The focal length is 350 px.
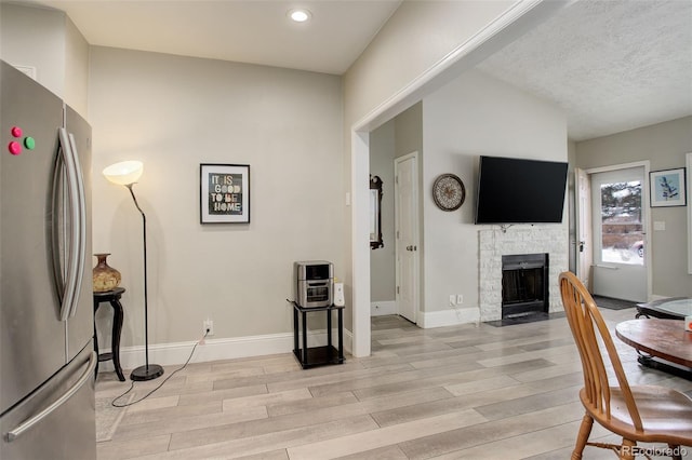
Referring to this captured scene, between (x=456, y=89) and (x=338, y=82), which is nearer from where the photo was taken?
(x=338, y=82)

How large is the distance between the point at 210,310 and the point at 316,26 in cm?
265

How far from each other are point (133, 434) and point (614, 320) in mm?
5442

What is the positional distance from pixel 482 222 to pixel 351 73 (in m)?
2.55

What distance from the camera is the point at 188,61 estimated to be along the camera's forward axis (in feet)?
10.8

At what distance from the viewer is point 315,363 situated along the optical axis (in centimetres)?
312

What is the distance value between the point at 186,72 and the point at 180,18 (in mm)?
655

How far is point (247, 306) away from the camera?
3.43 m

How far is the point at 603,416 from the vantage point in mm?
1417

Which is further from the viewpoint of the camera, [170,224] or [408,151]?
[408,151]

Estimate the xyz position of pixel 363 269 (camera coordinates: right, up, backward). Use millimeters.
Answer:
(173, -383, -3420)

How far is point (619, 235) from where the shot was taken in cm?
599

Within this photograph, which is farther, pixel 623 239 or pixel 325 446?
pixel 623 239

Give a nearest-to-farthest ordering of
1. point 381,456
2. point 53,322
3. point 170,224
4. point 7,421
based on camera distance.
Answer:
point 7,421 < point 53,322 < point 381,456 < point 170,224

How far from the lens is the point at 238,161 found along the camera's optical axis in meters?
3.43

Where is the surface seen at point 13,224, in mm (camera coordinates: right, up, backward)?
(-1016, 18, -1078)

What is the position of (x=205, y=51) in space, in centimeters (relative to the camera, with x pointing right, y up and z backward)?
(-127, 162, -319)

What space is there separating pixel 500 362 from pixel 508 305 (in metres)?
1.87

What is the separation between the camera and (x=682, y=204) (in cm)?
504

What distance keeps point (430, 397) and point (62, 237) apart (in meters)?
2.41

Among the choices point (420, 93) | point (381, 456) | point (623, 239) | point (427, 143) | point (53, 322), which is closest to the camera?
point (53, 322)

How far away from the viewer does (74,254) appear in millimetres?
1279

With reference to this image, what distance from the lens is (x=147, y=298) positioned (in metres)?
3.17
